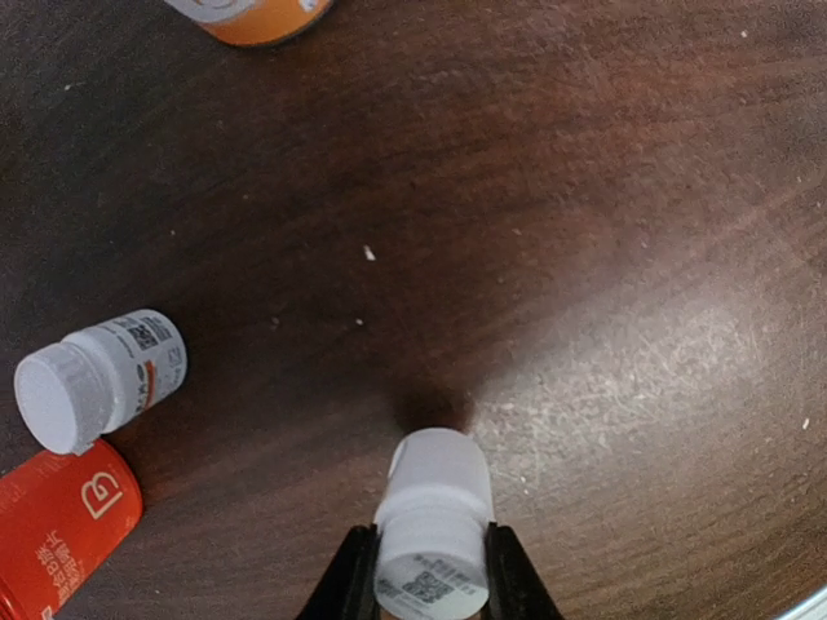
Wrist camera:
From the camera's perspective, does the orange bottle seen at (70, 509) sit right or left of the hand?
(A) right (B) left
Answer:
B
Which way do we move the white bottle seen at (82, 386) to line it up with the gripper, right or left in the photo?
(A) right (B) left
Answer:
A
Given the orange bottle seen at (70, 509), is the white bottle seen at (82, 386) down or up from it in the picture?
(A) down (B) up
Answer:
B
